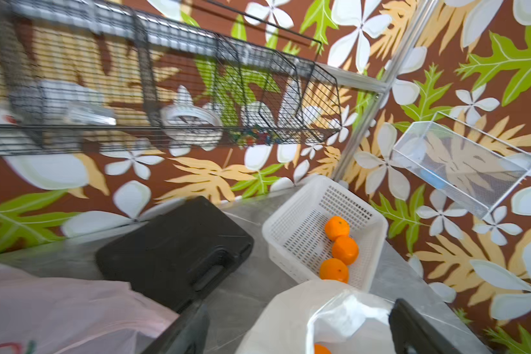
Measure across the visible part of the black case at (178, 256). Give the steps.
Actual size: about 18.6 cm
Endpoints: (155, 218), (203, 298)
Size in the image = sqrt((203 - 155)^2 + (298 - 218)^2) = 93 px
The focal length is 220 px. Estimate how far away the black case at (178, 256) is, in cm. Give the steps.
Distance from the camera = focal length * actual size / size in the image = 220 * 18.6 / 93 = 44.0 cm
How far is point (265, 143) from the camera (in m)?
0.413
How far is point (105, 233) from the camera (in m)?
0.472
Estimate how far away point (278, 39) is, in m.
0.443
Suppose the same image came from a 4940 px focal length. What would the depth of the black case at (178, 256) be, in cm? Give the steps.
Distance from the camera = focal length * actual size / size in the image = 4940 * 18.6 / 93 = 988.0 cm
